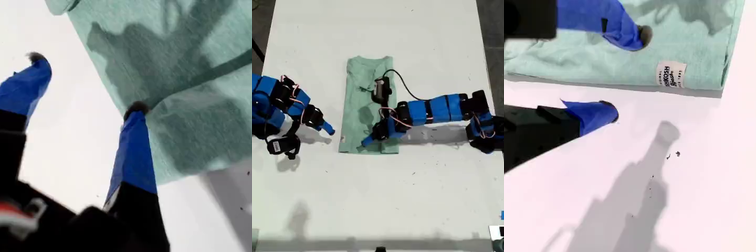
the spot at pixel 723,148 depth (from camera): 11.8 cm
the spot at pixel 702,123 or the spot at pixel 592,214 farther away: the spot at pixel 592,214
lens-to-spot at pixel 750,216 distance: 10.2 cm
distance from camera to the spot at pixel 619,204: 14.1 cm
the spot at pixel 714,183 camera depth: 11.5 cm
